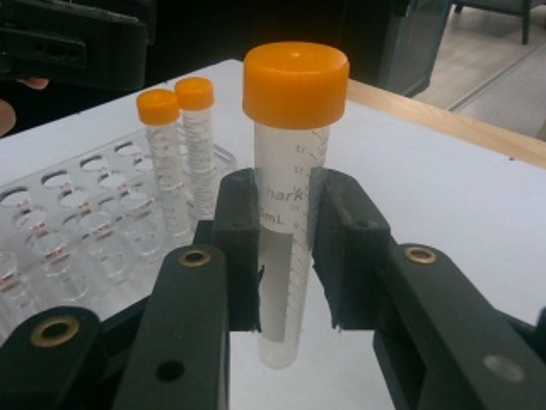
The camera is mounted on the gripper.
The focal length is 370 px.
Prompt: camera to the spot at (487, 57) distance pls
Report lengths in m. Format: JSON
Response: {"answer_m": 2.692}

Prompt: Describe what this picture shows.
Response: A dark gripper holds an orange-capped plastic tube upright above a white table, with a clear rack and two more orange-capped tubes behind it on the left.

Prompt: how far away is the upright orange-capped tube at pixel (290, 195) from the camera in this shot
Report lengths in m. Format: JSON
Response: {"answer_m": 0.078}

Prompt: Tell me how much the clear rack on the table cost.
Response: I can't tell the rack's price from a photo.

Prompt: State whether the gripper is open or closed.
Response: Closed around an object

